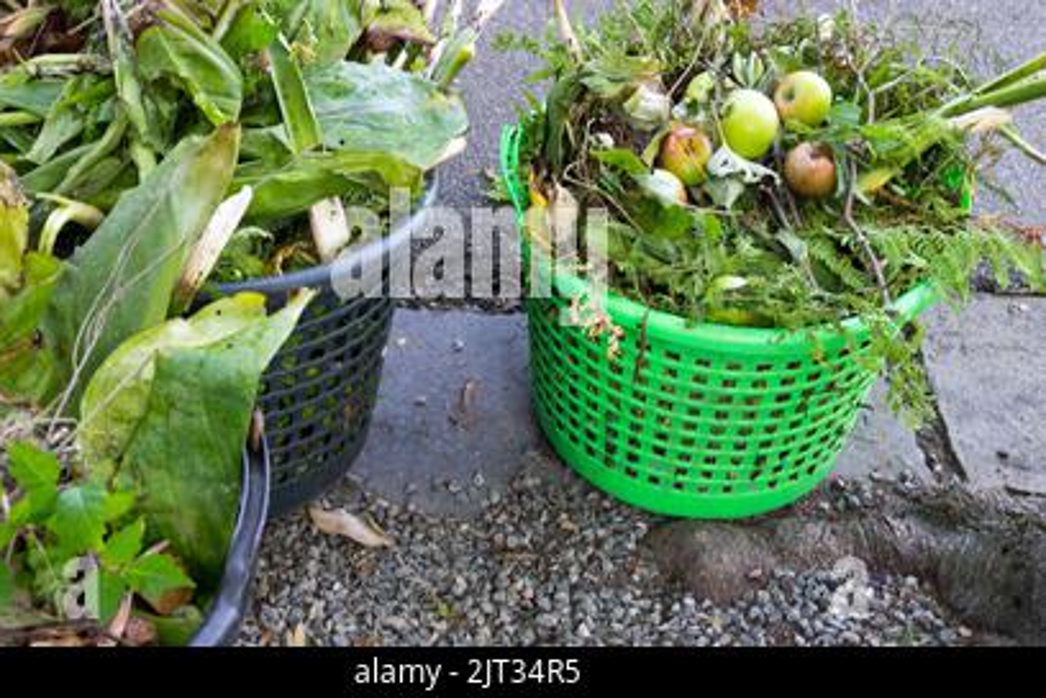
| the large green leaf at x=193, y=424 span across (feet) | 0.4 |
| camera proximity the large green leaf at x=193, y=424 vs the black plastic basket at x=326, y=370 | large green leaf |
